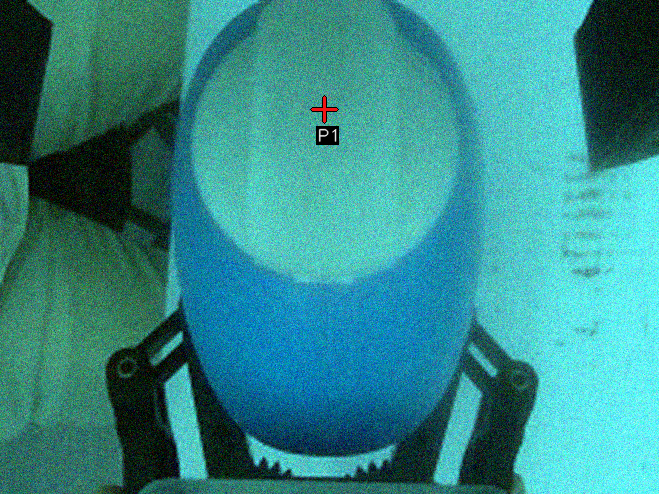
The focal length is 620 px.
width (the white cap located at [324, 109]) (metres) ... 0.04
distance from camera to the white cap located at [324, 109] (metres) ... 0.08
